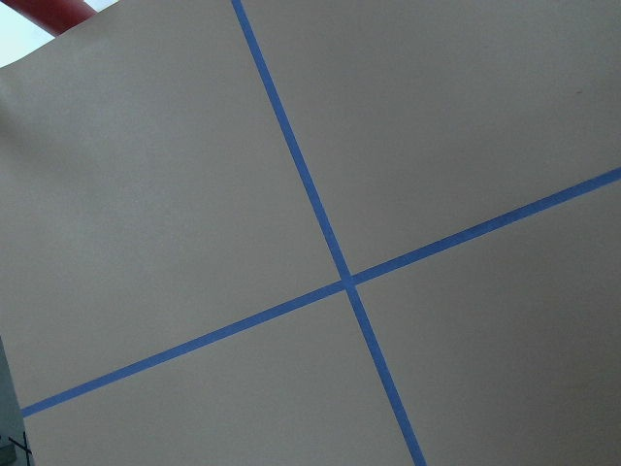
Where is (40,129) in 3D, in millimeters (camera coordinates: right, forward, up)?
(-319, 530, 125)

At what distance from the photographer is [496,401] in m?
0.397

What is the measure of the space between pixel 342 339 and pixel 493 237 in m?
0.169

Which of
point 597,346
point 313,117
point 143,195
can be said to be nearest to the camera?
point 597,346

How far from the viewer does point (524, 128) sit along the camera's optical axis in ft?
1.350

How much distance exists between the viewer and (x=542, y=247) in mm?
399

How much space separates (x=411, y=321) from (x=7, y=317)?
0.454 metres

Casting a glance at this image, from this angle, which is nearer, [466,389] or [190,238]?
[466,389]

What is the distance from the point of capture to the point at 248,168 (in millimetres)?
468

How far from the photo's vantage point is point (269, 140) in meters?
0.465

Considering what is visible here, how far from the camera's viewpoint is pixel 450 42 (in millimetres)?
433

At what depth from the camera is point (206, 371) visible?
459 mm

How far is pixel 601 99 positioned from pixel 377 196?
0.700 ft

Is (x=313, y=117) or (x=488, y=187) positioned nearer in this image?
(x=488, y=187)

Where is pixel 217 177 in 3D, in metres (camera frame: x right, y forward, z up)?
(-0.098, 0.474, 0.062)

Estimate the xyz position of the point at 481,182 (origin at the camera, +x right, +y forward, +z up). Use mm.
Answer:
(157, 416, 49)

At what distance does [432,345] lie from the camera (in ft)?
1.355

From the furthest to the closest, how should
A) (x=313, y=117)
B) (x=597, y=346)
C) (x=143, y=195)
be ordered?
(x=143, y=195) → (x=313, y=117) → (x=597, y=346)

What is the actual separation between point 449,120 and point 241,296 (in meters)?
0.266

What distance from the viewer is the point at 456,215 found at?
41.8 cm

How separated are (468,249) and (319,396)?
7.72 inches

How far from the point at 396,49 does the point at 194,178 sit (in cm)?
24.4
